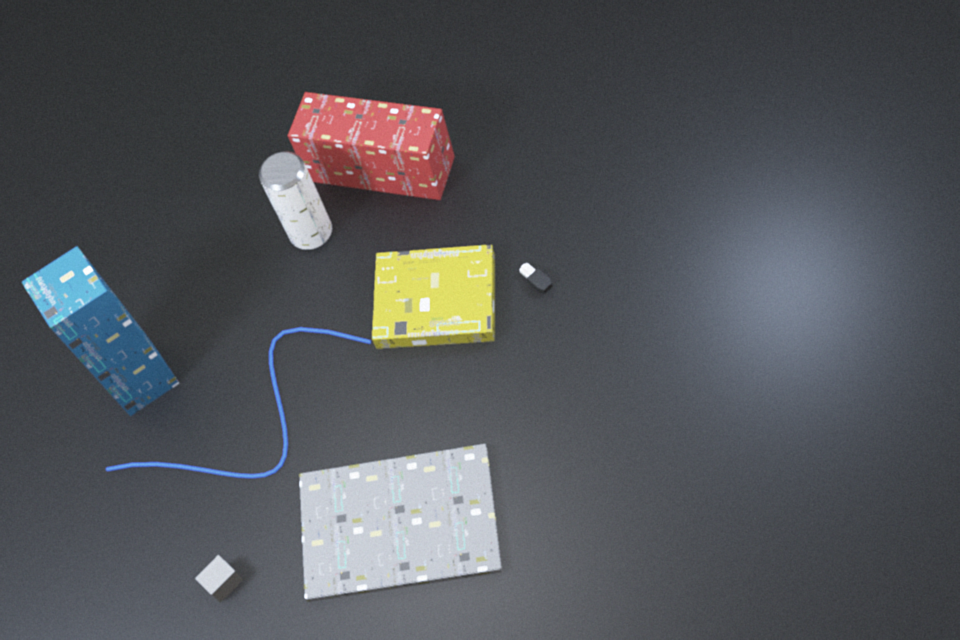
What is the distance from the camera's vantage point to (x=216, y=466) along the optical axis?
1458 mm

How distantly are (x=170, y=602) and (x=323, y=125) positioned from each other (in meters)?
0.57

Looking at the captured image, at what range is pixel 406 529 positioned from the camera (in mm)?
1377

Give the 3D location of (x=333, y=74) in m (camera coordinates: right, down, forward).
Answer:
(-0.190, -0.319, 1.707)

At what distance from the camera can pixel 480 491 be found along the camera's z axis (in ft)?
4.55

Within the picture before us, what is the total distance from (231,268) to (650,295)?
50.3 cm

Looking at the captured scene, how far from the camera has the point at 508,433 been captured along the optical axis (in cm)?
142.6

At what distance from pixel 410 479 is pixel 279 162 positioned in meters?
0.39

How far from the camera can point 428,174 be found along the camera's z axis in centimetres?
154.2

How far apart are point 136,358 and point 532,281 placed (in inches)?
17.63

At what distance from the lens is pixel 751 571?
51.78 inches

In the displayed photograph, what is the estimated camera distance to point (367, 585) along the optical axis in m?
1.35

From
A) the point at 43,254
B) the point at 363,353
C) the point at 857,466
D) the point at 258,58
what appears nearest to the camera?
the point at 857,466

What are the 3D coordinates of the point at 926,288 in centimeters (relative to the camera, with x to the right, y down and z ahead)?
(48.8, -3.4, 143.7)

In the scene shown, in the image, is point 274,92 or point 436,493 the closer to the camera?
point 436,493

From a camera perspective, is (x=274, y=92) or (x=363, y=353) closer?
(x=363, y=353)

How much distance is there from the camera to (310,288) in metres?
1.55
